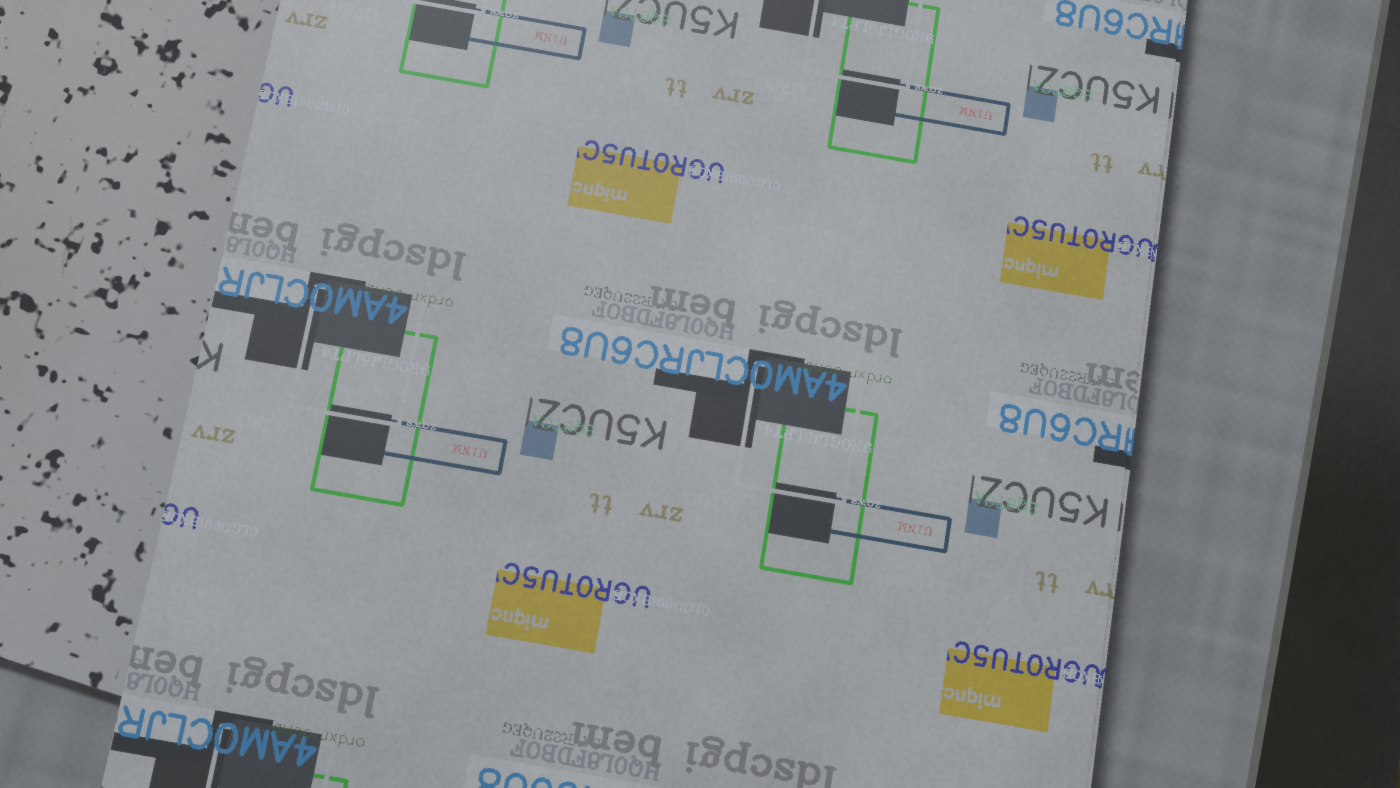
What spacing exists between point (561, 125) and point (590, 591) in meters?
0.079

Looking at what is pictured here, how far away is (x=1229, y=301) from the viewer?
17.48 inches

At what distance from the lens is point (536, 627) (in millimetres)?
402

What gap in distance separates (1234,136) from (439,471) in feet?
0.511

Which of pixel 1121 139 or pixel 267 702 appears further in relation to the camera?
pixel 1121 139

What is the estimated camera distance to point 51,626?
0.415 meters

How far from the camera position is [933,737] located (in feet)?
1.316

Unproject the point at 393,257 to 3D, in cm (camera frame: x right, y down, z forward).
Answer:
(-5.0, -2.2, 41.6)

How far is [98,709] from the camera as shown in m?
0.414

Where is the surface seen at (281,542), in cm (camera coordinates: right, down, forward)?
(-6.7, 2.4, 40.3)

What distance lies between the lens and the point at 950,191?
425 mm

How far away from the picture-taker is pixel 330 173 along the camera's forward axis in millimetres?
419

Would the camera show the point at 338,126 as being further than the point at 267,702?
Yes

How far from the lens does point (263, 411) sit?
0.408 m

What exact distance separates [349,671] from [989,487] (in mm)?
107

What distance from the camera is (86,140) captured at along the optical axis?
0.437m

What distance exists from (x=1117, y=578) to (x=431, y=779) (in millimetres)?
122

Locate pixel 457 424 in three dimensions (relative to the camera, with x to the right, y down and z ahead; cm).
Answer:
(-3.9, 0.5, 41.0)

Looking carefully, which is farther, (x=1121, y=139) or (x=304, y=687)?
(x=1121, y=139)

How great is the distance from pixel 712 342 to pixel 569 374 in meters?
0.024
